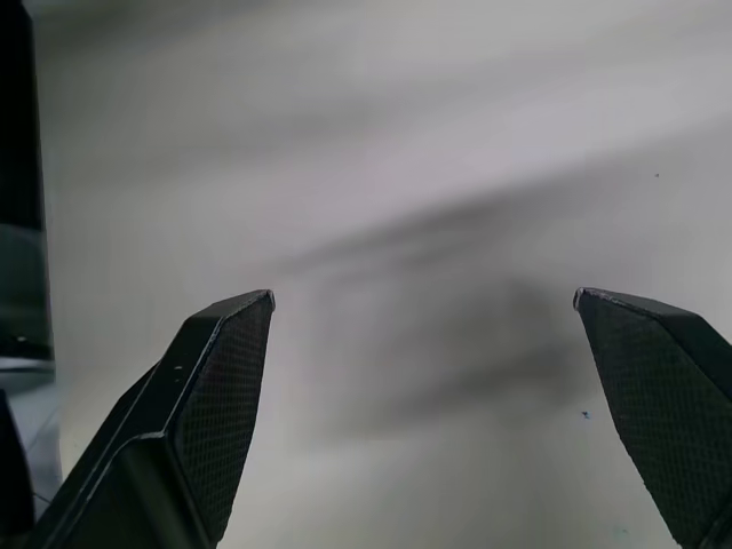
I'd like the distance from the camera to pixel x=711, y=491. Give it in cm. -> 6.3 cm
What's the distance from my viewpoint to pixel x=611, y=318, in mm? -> 89 mm
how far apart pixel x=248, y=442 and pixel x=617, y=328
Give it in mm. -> 73 mm
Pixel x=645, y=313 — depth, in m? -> 0.078 m
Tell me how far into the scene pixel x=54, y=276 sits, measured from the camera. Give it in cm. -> 20.4 cm
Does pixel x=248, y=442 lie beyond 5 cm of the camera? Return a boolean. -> true
